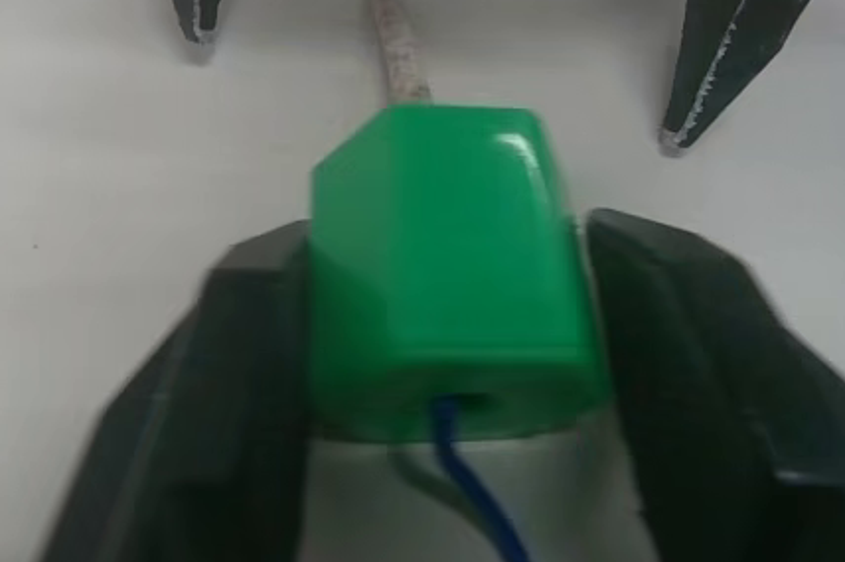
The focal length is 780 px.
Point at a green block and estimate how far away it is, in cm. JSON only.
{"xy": [451, 288], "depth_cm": 7.7}
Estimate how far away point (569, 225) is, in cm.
8.6
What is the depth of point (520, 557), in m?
0.081
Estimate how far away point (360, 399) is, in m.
0.079
